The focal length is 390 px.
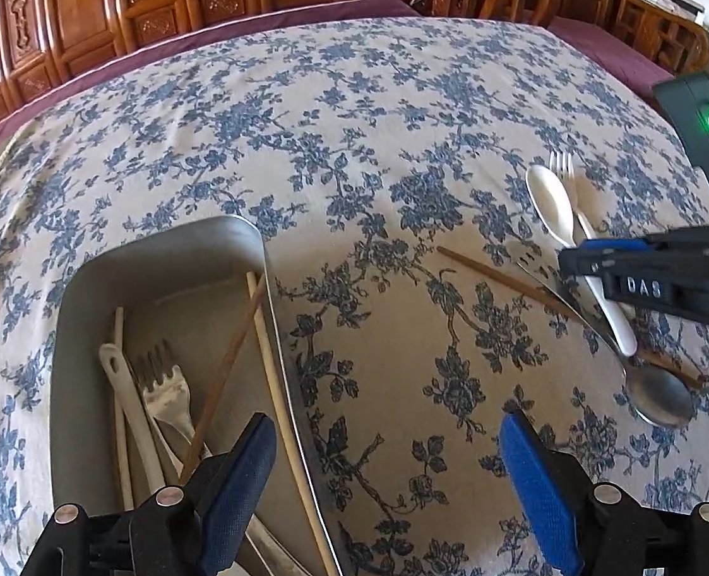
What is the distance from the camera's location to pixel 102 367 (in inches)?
7.49

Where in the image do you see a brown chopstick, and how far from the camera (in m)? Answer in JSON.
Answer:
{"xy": [492, 274], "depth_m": 0.228}

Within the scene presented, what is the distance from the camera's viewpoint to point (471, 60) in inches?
16.81

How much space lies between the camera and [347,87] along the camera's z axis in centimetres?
37.4

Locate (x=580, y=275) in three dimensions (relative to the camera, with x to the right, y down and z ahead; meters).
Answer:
(0.138, -0.010, 0.209)

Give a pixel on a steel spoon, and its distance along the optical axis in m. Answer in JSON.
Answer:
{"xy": [659, 394], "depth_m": 0.173}

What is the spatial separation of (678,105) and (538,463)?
0.14 meters

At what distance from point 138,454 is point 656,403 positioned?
0.974ft

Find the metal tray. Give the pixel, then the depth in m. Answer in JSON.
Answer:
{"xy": [151, 268], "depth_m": 0.204}

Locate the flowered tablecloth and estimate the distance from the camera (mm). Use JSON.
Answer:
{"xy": [327, 129], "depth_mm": 322}

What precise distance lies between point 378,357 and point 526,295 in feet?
0.33

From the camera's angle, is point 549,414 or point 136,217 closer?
point 549,414

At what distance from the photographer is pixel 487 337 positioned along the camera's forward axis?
207mm

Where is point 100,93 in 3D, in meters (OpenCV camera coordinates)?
(-0.399, -0.307, 0.453)

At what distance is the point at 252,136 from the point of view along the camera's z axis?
0.32 meters

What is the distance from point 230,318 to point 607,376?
224 mm

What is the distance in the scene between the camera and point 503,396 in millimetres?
187

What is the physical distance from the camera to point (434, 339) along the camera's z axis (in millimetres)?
208

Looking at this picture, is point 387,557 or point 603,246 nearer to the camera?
point 387,557

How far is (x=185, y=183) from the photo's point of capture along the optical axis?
293mm

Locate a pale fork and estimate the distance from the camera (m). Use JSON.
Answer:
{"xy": [166, 388], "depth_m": 0.177}

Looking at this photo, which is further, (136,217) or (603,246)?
(136,217)

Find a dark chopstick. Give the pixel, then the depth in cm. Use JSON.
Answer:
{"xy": [226, 369], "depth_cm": 19.5}
